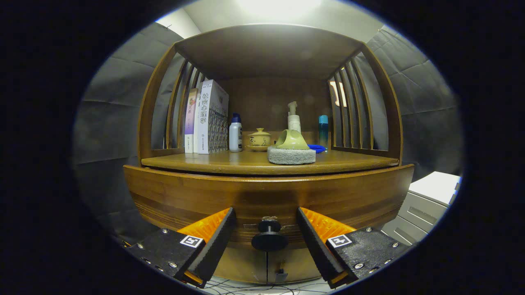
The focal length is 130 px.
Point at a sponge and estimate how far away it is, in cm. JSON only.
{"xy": [281, 156], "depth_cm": 19.0}
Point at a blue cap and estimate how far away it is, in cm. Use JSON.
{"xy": [323, 118], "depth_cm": 41.5}
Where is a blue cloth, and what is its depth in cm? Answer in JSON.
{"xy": [320, 148], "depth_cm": 35.7}
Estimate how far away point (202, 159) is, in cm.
22.4
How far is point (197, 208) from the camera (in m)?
0.148
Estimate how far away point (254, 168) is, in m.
0.177
